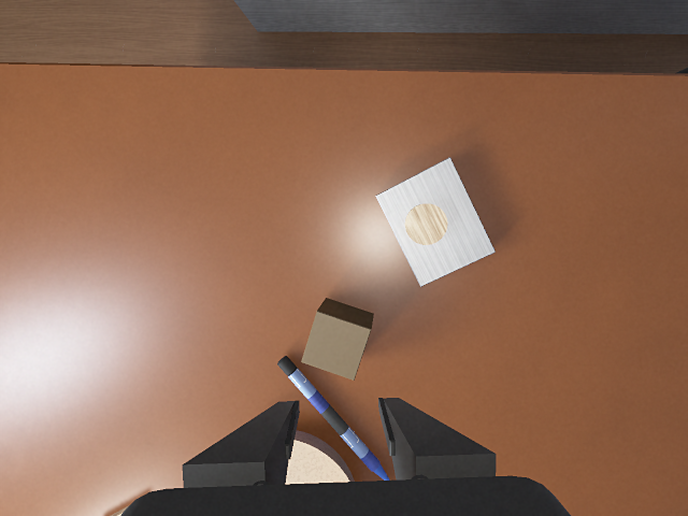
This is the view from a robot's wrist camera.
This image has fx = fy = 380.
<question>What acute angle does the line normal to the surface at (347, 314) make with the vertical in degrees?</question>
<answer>90°.</answer>
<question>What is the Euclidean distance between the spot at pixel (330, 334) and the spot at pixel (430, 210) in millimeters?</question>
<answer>100 millimeters.</answer>
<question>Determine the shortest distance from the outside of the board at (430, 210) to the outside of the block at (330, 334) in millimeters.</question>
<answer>38 millimeters.</answer>
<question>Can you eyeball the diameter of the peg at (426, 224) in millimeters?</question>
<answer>26 millimeters.</answer>
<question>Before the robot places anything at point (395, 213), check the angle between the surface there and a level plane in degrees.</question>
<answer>0°.</answer>
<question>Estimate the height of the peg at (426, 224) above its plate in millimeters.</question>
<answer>6 millimeters.</answer>
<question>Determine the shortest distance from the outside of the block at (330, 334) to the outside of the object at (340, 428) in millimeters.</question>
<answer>20 millimeters.</answer>
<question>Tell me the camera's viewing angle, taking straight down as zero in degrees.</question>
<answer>10°.</answer>
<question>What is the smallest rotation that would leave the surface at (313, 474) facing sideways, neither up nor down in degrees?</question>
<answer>90°.</answer>
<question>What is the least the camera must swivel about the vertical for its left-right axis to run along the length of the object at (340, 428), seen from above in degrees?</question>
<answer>49°.</answer>
